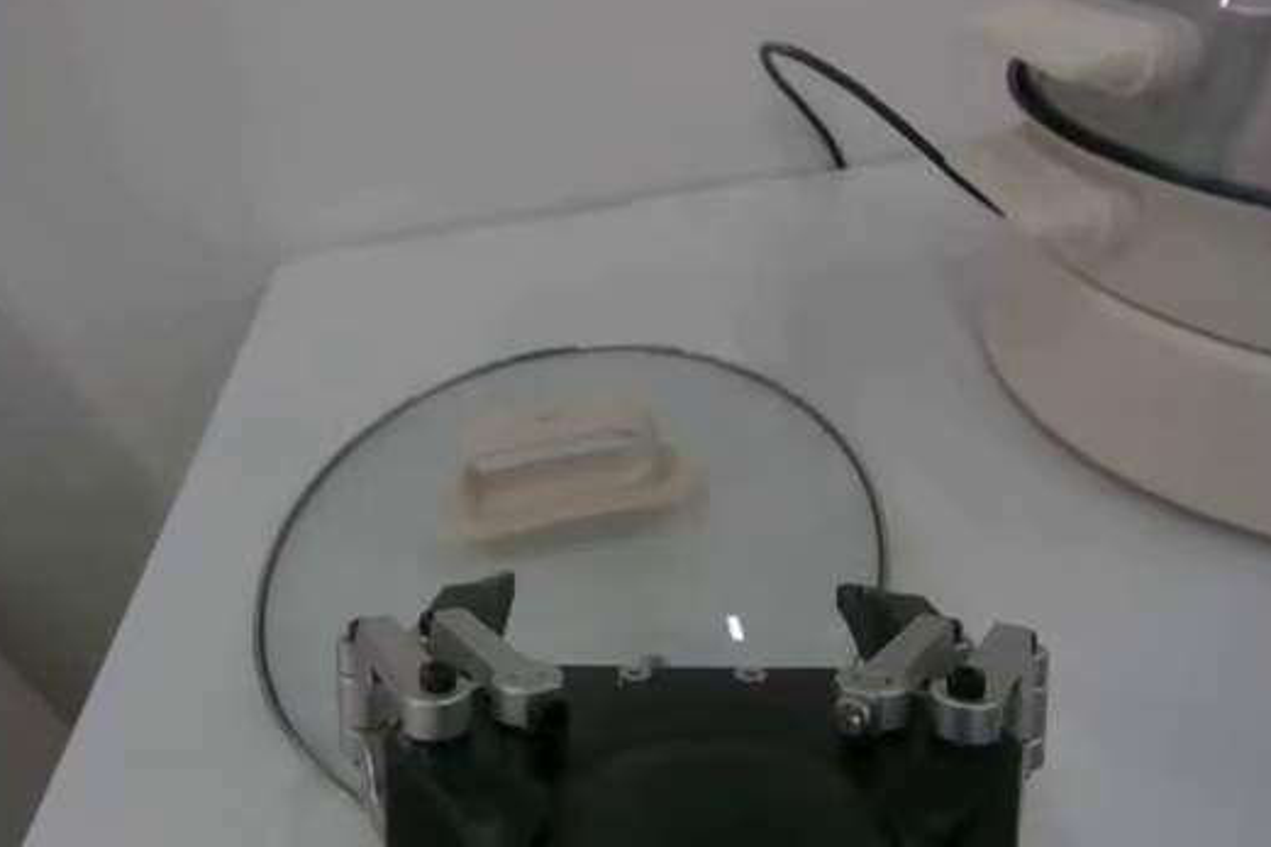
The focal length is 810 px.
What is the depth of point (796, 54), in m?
0.516
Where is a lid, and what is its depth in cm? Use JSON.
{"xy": [623, 474], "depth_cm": 34.3}
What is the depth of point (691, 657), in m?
0.313
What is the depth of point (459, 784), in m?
0.129
